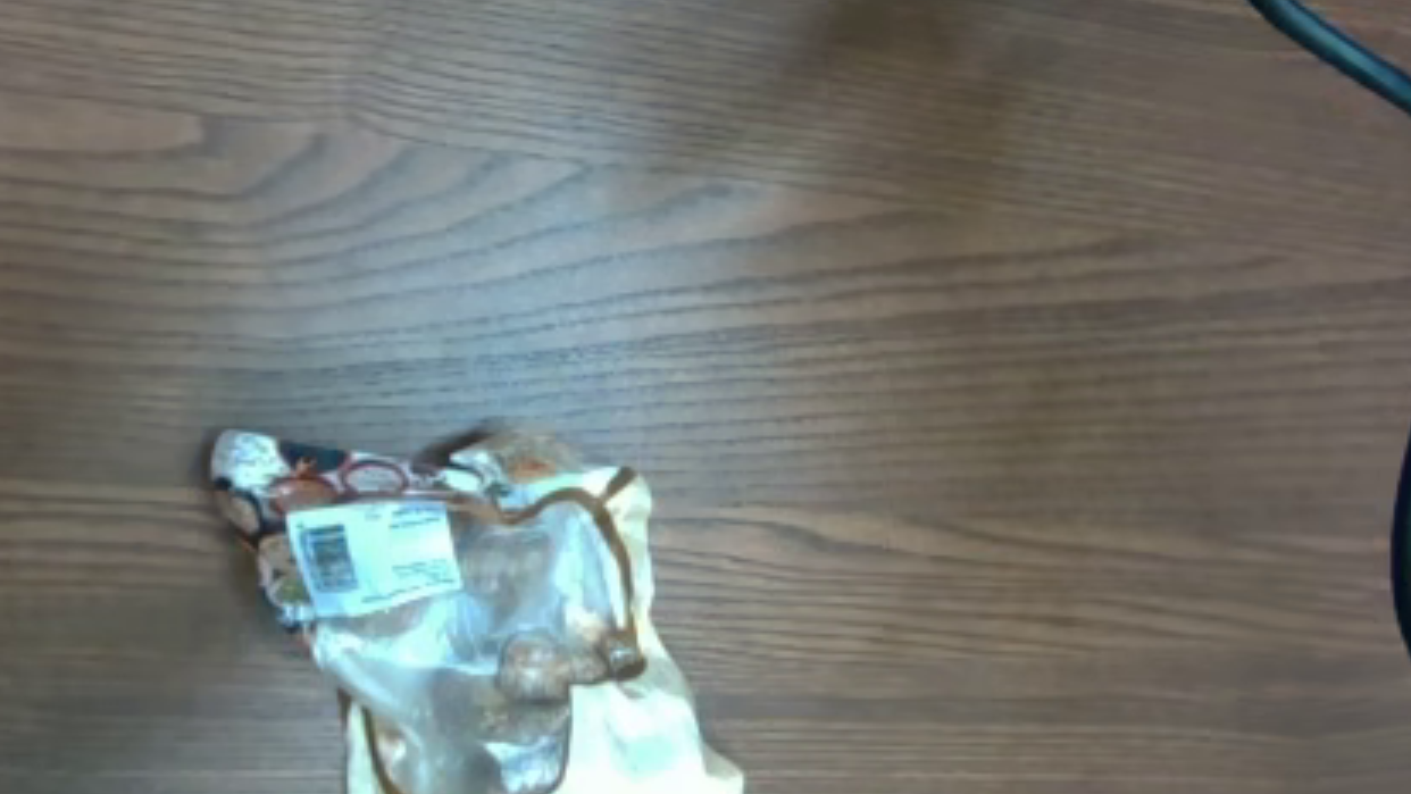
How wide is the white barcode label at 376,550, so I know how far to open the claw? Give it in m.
around 0.047 metres

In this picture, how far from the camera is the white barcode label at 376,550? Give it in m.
around 0.346 metres

